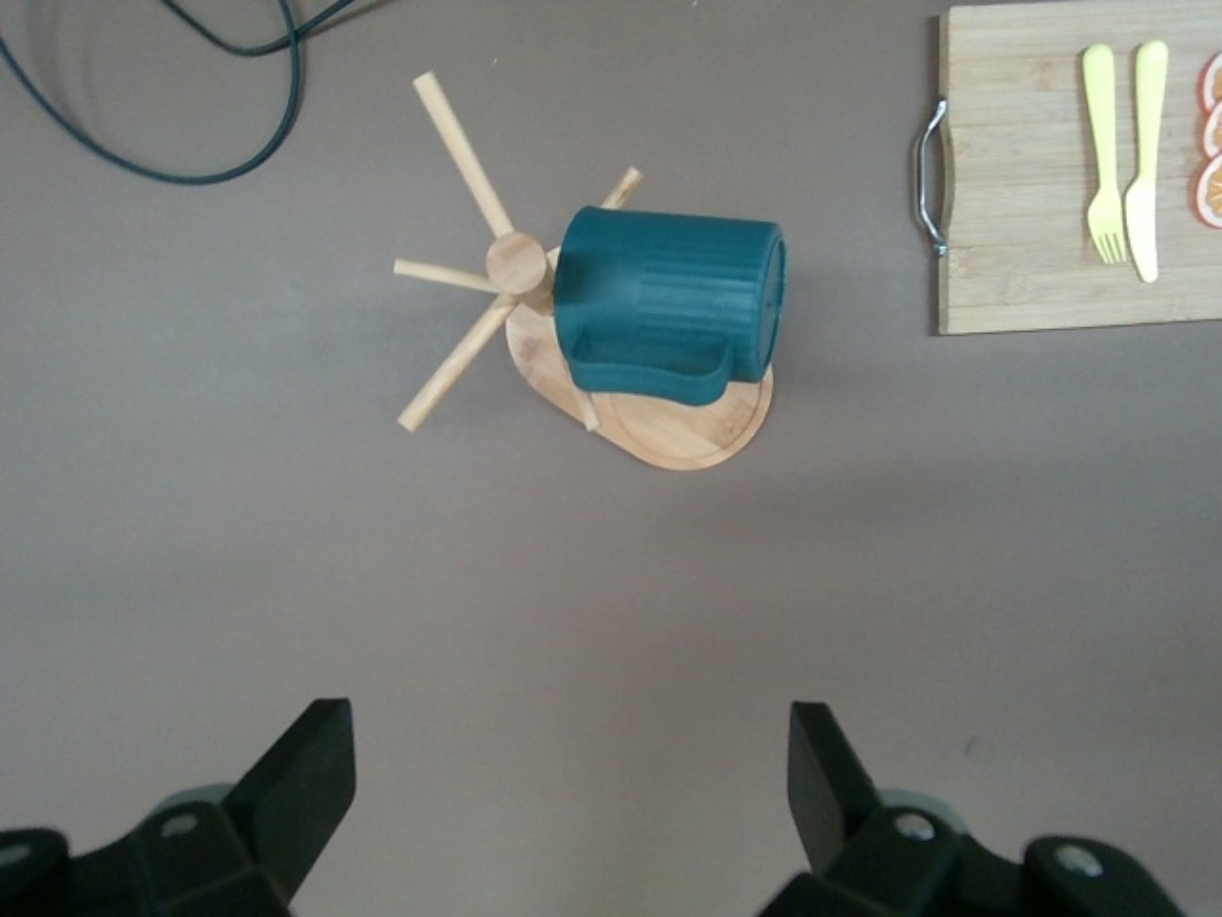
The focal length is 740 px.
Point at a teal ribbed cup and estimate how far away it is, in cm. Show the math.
Position in the image: (669, 297)
Edge pixels: (660, 396), (675, 215)
Span in pixels = sqrt((675 - 660)^2 + (396 - 215)^2) = 182 px
Real span: about 8.7 cm
Depth = focal length * real span / span in pixels = 740 * 8.7 / 182 = 35.4 cm
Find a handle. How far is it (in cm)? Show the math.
Position in the image: (1096, 62)
Edge pixels: (1098, 44), (1102, 186)
Span in pixels = sqrt((1102 - 1098)^2 + (186 - 44)^2) = 142 px
Real span: about 10.1 cm
Depth = focal length * real span / span in pixels = 740 * 10.1 / 142 = 52.6 cm
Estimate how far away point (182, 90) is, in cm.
54.9
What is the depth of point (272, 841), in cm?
11.8
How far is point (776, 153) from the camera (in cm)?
56.9
